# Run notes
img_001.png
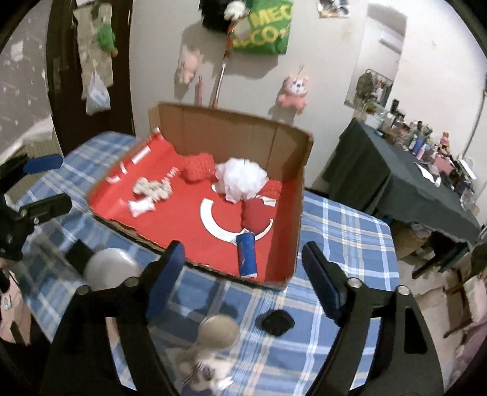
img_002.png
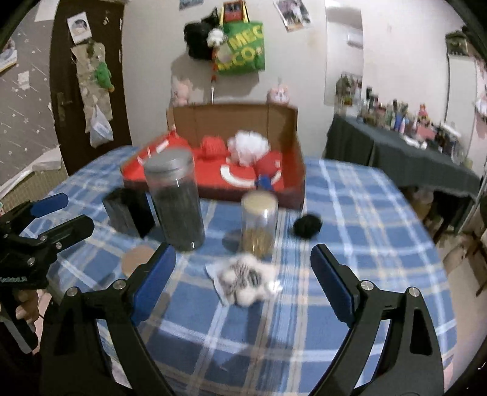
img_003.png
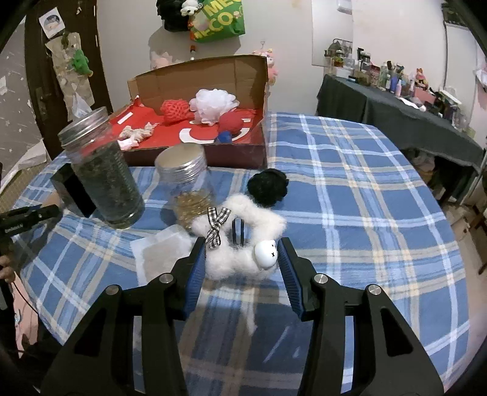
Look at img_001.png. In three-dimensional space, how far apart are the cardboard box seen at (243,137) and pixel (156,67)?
1367 mm
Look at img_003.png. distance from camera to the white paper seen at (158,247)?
156 mm
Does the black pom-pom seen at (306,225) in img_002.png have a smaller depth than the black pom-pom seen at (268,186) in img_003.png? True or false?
false
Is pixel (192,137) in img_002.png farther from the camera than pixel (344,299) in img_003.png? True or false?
true
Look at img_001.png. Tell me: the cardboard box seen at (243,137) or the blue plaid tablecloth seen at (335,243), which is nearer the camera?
the blue plaid tablecloth
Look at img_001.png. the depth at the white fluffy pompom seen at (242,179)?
341 mm
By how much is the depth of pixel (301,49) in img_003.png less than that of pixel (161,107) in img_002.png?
484 mm
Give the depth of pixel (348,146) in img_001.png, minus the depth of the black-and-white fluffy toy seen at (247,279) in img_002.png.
834 mm
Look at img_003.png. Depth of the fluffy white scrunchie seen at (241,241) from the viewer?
114 mm
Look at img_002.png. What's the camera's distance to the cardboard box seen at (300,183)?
271 mm
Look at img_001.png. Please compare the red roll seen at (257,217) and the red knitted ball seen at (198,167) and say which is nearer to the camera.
the red roll
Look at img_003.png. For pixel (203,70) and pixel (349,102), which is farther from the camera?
pixel (349,102)
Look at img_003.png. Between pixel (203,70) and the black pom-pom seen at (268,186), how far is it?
368 mm
